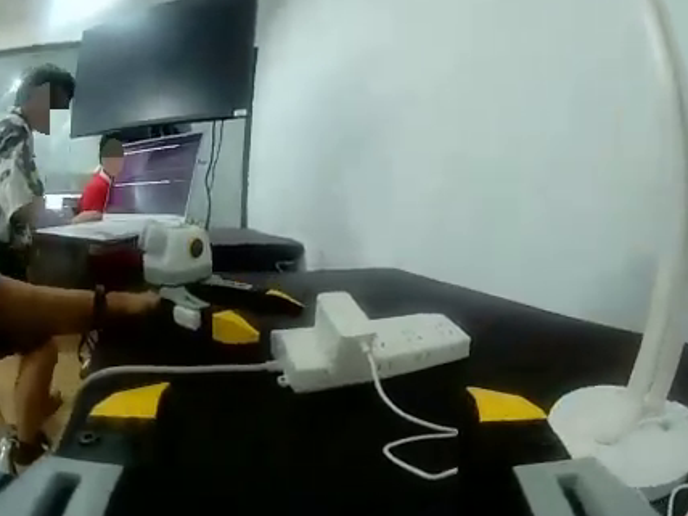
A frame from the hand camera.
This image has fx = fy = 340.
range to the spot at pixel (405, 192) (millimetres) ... 942
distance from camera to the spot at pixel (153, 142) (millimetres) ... 805
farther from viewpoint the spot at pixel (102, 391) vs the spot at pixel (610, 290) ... spot at pixel (610, 290)
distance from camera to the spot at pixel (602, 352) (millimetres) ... 335
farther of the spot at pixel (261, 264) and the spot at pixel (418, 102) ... spot at pixel (261, 264)
